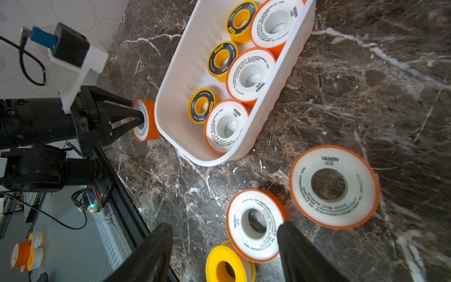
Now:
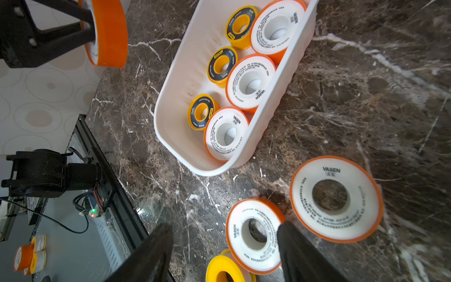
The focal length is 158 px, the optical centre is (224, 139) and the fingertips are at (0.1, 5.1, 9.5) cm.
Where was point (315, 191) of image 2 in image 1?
[314, 181]
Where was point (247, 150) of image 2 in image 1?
[247, 141]
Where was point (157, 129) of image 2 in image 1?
[158, 122]
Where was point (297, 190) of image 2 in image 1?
[297, 180]
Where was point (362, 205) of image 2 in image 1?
[359, 192]
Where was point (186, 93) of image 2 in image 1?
[187, 87]
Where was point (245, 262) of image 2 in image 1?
[245, 251]
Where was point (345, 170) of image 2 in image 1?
[343, 158]
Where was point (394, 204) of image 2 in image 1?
[391, 192]
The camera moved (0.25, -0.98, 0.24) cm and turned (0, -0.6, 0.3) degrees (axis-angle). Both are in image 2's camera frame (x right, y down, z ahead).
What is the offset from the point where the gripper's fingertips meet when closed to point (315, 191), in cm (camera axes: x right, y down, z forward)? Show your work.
Same point in image 1: (314, 181)
Lens distortion: small
With the camera's turn undone = (314, 181) rotated by (0, 0.6, -0.3) degrees = (316, 181)
Disparity in y = 181 − 191 = -10 px
Pixels from centre = 181 − 139 = 42 px
Depth = (focal length × move down − pixels from centre × move ahead) / disparity = (158 × (-0.98) − 42 × 0.24) / (-10) = (-154.84 − 10.08) / (-10) = -164.92 / (-10) = 16.5 cm
Right of the camera ≈ 9.5 cm
Down from the camera ≈ 5.0 cm
Offset = (right, down, depth) − fingertips = (9.5, 5.0, 16.5) − (0.1, 5.1, 9.5) = (9.4, -0.1, 7.0) cm
Would the fingertips close on that exact spot? no
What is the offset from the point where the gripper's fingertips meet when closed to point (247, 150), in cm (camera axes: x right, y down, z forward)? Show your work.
Same point in image 1: (247, 141)
Lens distortion: small, but non-square pixels can throw off triangulation
Depth ≈ 17.5 cm
Right of the camera = (x − centre x) × depth / focal length = (247 − 224) × 17.5 / 158 = 2.5 cm
Down from the camera = (y − centre y) × depth / focal length = (150 − 139) × 17.5 / 158 = 1.2 cm
Offset = (right, down, depth) − fingertips = (2.5, 1.2, 17.5) − (0.1, 5.1, 9.5) = (2.4, -3.9, 8.0) cm
Would the fingertips close on that exact spot? no
